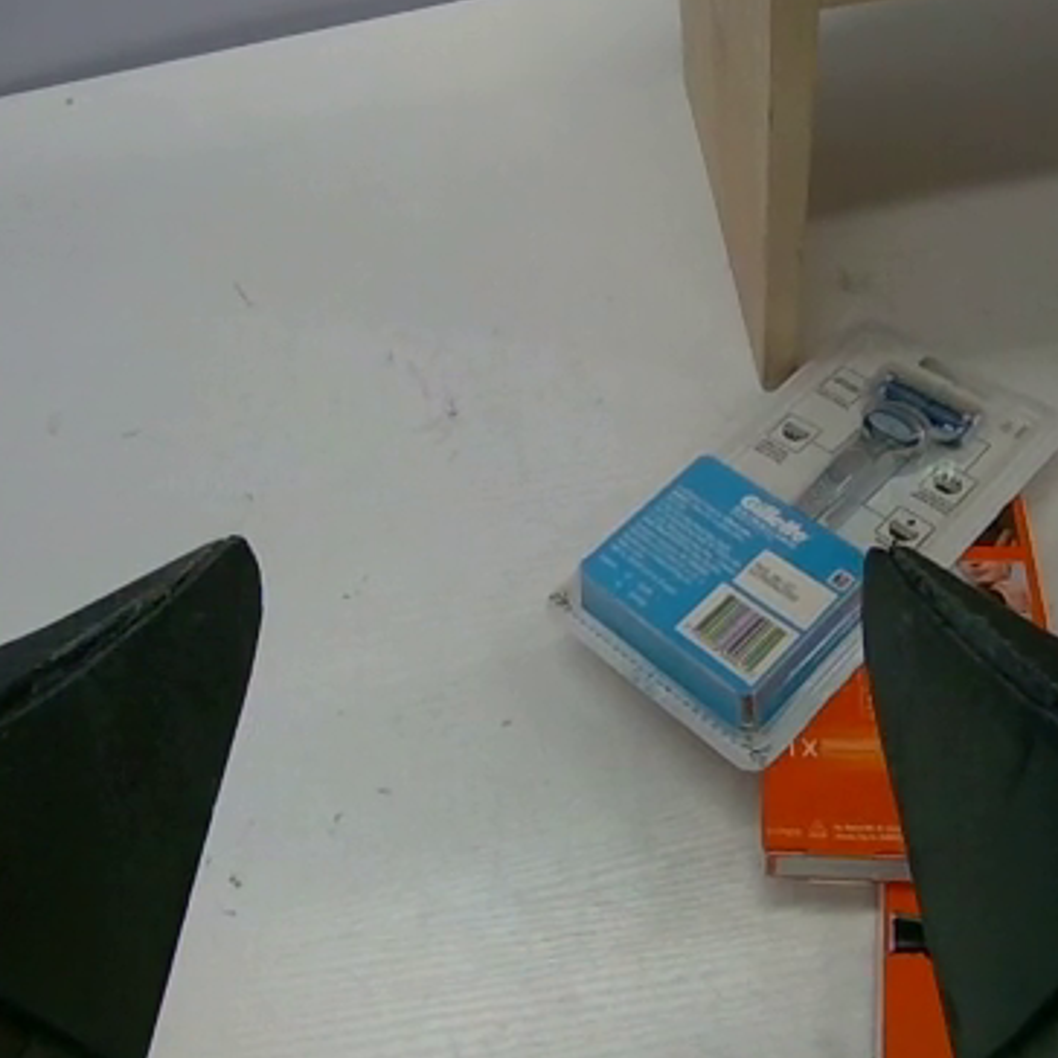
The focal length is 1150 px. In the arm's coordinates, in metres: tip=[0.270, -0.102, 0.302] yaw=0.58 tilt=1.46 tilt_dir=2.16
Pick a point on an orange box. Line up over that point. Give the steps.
Orange box: at (829, 812)
Going straight down, the gripper lands at: (674, 938)
Gap right in the picture ≈ 0.052 m
Gap up in the picture ≈ 0.028 m
Picture right, in the arm's axes = (cos(yaw), sin(yaw)) = (cos(0.58), sin(0.58)) = (0.836, 0.548)
Picture up, in the arm's axes = (-sin(yaw), cos(yaw)) = (-0.548, 0.836)
Move = gap right * picture right + gap up * picture up = 0.052 * (0.836, 0.548) + 0.028 * (-0.548, 0.836) = (0.028, 0.052) m
Goal = tip + move = (0.270, -0.102) + (0.028, 0.052) = (0.298, -0.050) m
Length of the move = sqrt(0.028^2 + 0.052^2) = 0.059 m
Lined up already (within 0.02 m)? 0.059 >= 0.02, so no
